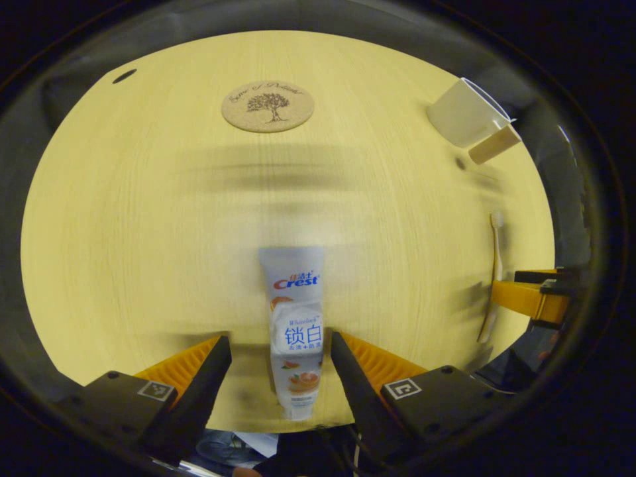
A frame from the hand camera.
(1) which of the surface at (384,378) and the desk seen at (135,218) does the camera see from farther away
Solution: desk seen at (135,218)
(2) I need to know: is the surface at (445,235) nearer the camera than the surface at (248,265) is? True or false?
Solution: false
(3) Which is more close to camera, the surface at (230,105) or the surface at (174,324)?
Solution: surface at (174,324)
